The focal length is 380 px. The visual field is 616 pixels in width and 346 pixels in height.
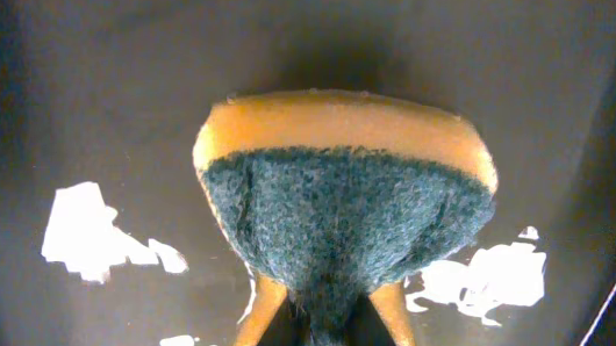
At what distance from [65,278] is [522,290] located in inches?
5.11

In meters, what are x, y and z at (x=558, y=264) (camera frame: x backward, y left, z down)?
(-0.100, -0.069, 0.025)

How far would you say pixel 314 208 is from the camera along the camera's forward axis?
7.0 centimetres

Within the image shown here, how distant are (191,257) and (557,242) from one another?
0.099 meters

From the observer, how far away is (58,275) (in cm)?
11.0

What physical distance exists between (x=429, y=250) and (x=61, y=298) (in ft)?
0.346

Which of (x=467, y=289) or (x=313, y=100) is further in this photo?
(x=467, y=289)

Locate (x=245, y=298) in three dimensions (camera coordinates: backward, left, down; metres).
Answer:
(-0.110, 0.018, 0.036)

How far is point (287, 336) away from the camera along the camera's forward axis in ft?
0.219

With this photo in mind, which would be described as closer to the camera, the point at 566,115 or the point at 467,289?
the point at 566,115

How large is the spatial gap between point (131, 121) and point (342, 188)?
2.13 inches

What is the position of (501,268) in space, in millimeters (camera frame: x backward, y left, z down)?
(-102, -54, 27)

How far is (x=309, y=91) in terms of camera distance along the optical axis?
0.080 meters

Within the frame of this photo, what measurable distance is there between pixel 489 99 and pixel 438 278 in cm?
5.1

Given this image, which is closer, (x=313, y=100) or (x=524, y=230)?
(x=313, y=100)

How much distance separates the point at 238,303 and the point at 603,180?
0.337 ft

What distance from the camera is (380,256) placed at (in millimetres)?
75

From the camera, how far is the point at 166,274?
0.108m

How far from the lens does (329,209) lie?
0.070 metres

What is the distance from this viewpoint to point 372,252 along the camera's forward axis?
74mm

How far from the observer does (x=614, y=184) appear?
0.293 feet
